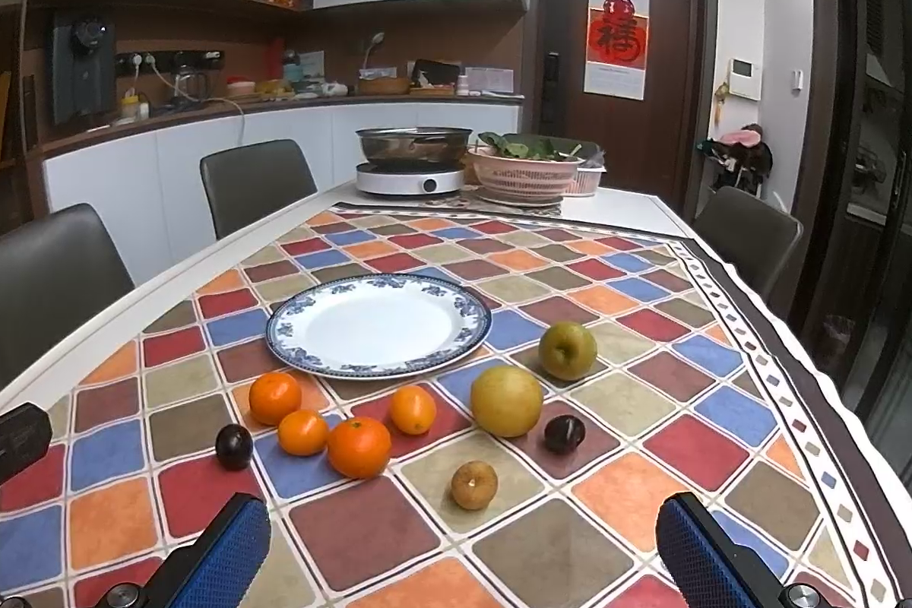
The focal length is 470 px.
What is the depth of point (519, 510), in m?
0.269
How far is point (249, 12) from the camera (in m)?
1.573
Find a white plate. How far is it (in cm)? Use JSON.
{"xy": [378, 324], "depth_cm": 46.2}
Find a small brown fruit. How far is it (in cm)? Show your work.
Position in the image: (473, 484)
Edge pixels: (468, 511), (479, 461)
Span in pixels = √((479 - 468)² + (511 - 461)²) = 51 px
True span ≈ 3.0 cm
Distance = focal length · true span / span in pixels = 470 · 3.0 / 51 = 27.6 cm
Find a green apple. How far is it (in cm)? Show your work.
Position in the image: (568, 350)
Edge pixels: (568, 321), (568, 382)
Span in pixels = 382 - 321 = 61 px
True span ≈ 4.9 cm
Distance = focal length · true span / span in pixels = 470 · 4.9 / 61 = 37.8 cm
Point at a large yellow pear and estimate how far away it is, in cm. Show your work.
Position in the image: (506, 400)
Edge pixels: (502, 439), (510, 365)
Span in pixels = √((510 - 502)² + (439 - 365)²) = 74 px
True span ≈ 4.9 cm
Distance = focal length · true span / span in pixels = 470 · 4.9 / 74 = 31.1 cm
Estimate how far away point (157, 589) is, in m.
0.065
